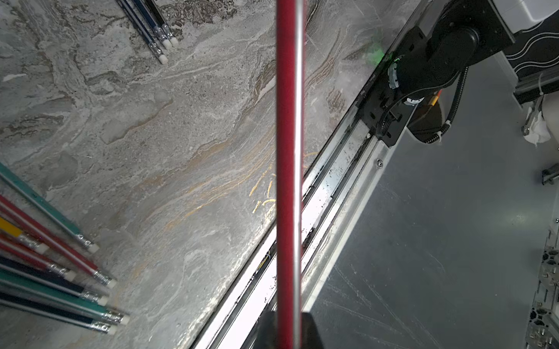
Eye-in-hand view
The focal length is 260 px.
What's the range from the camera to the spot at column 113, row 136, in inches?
9.2in.
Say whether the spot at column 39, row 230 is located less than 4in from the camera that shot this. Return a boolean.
False
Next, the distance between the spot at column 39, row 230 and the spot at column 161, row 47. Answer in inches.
7.0in.
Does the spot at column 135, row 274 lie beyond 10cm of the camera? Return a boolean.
True
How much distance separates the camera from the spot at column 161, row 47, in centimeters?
26.0cm.
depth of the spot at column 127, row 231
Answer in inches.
8.9in.
